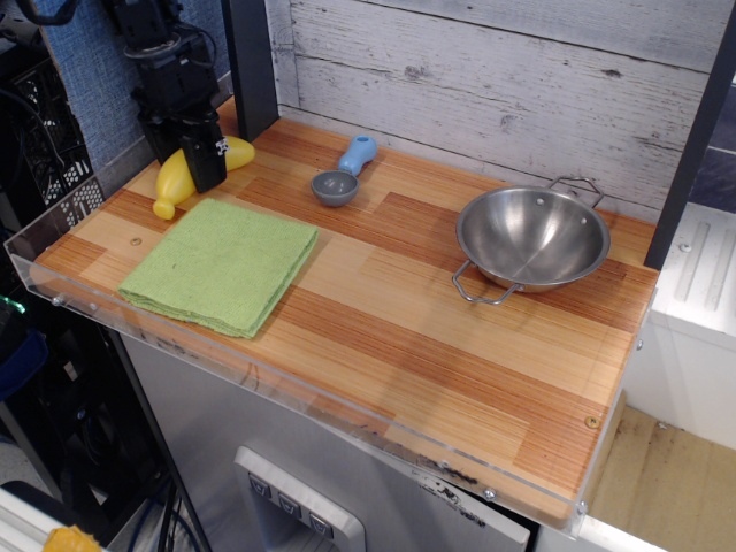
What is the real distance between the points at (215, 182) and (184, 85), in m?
0.075
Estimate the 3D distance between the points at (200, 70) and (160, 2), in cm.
5.3
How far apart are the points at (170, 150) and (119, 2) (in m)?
0.122
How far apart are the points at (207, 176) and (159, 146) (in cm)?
4.9
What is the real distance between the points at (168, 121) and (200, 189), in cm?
5.9
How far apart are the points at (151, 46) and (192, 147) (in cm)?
7.2
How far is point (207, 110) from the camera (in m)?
0.492
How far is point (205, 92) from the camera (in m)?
0.515
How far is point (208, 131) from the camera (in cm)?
49.4
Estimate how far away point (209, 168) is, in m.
0.527
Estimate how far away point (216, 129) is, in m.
0.493
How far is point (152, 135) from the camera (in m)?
0.533
